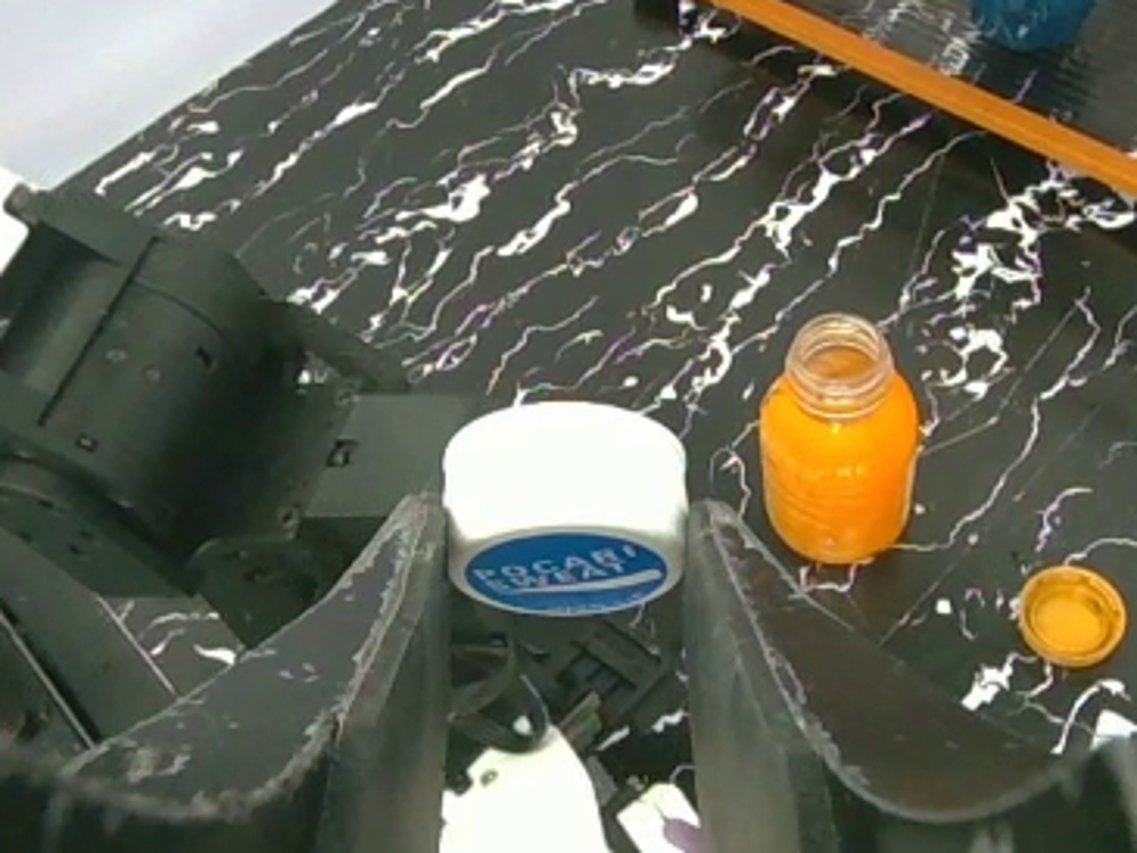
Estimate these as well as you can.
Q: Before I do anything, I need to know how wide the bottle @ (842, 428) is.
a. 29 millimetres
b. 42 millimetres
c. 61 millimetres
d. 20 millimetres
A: c
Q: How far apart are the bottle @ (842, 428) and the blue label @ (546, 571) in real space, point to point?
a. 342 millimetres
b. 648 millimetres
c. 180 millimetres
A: a
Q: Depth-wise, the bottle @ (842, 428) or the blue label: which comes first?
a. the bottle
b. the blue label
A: b
